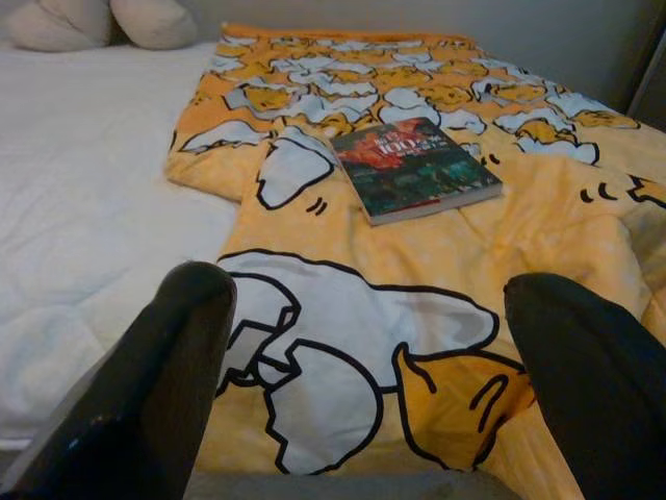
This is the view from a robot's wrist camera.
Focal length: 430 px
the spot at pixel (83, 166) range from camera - 56.7 cm.
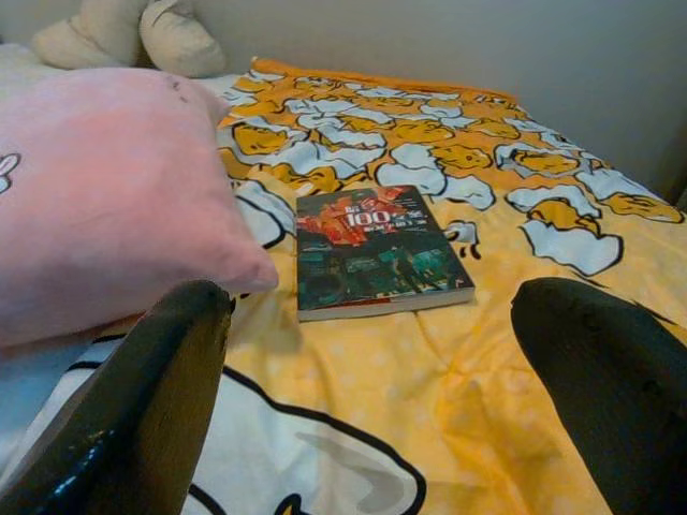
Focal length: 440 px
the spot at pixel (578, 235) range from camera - 52.6 cm.
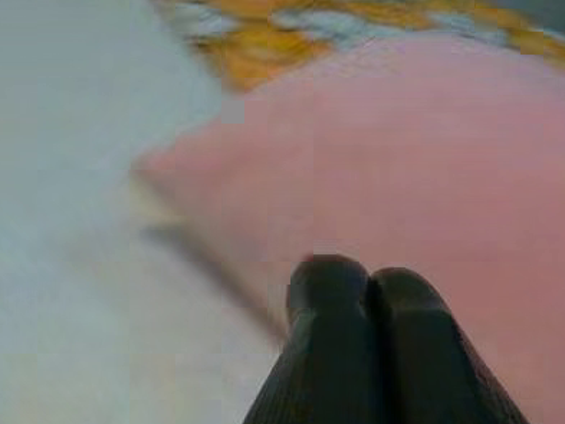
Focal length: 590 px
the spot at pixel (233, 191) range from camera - 32.3 cm.
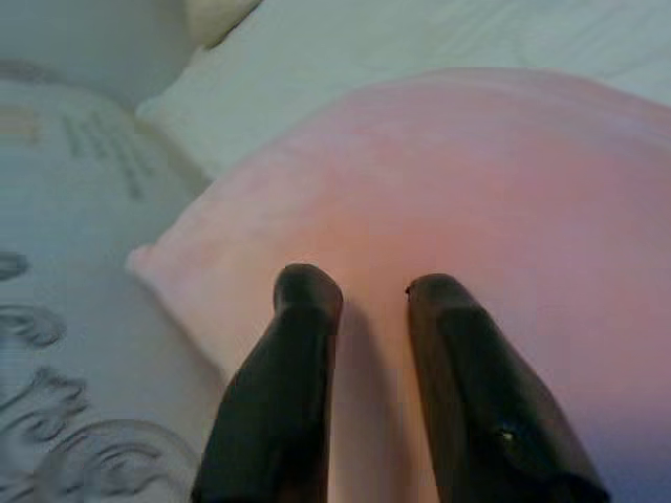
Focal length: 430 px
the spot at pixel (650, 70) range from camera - 27.9 cm.
